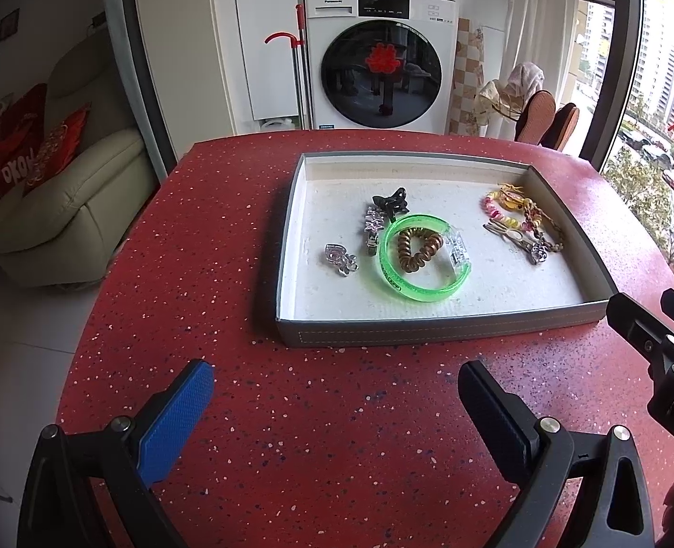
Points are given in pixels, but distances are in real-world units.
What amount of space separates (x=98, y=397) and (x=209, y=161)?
0.34 metres

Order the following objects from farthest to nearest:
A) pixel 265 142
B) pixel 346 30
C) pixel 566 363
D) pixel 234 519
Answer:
pixel 346 30 → pixel 265 142 → pixel 566 363 → pixel 234 519

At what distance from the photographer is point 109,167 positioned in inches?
27.04

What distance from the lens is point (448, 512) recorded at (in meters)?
0.12

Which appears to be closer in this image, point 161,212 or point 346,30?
point 161,212

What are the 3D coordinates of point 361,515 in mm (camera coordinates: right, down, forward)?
(14, 136, 124)

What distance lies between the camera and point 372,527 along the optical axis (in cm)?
11.9

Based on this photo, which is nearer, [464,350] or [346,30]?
[464,350]

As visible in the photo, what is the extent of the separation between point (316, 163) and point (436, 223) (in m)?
0.15

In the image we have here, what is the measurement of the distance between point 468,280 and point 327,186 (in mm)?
178

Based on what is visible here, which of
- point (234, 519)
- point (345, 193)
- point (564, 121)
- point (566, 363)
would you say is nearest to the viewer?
point (234, 519)

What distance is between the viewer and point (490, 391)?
78mm

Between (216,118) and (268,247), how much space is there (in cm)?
83.7

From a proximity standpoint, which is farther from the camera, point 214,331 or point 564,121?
point 564,121

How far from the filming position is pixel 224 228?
280 mm

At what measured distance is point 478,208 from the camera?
0.927ft

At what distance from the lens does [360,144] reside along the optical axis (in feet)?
1.28

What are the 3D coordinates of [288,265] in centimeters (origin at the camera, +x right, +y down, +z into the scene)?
(-3.6, -0.6, 21.6)

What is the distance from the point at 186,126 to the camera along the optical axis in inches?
33.03

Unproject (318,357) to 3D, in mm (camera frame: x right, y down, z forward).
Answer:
(-12, 56, 192)

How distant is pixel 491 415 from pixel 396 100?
1255mm

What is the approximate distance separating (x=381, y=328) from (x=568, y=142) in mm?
1110

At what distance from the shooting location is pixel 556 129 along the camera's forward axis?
69.0cm
